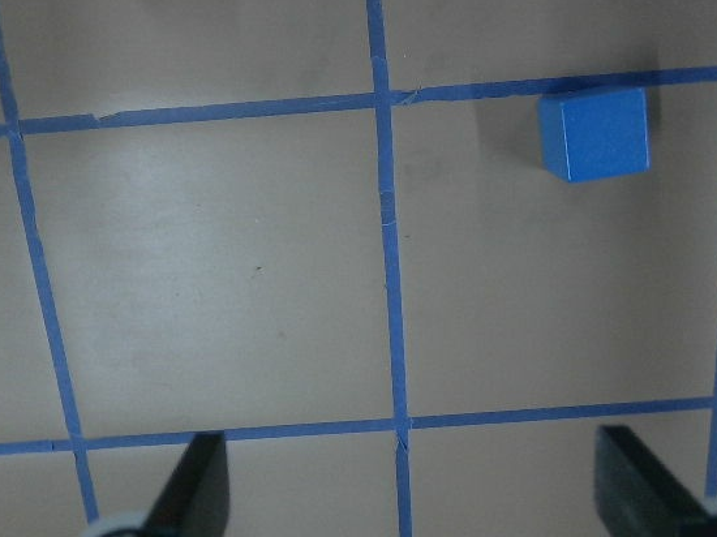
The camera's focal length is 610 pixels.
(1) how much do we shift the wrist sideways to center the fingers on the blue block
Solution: right 0.120 m
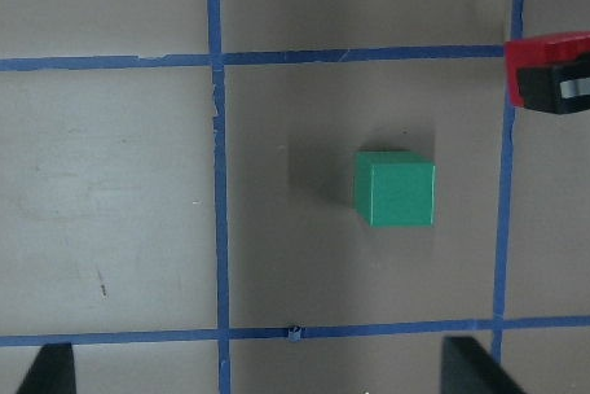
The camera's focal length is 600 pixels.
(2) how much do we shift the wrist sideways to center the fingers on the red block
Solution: right 0.219 m
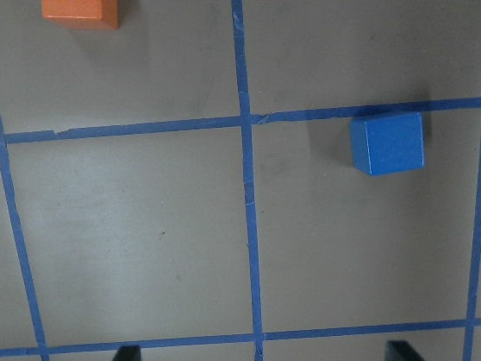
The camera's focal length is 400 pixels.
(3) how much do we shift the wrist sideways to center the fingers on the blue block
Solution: right 0.122 m
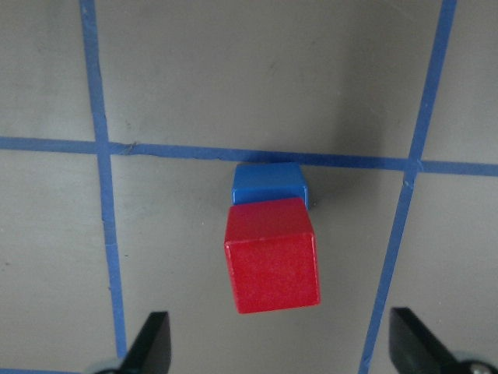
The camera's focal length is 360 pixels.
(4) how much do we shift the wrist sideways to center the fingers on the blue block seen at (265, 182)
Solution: left 0.002 m
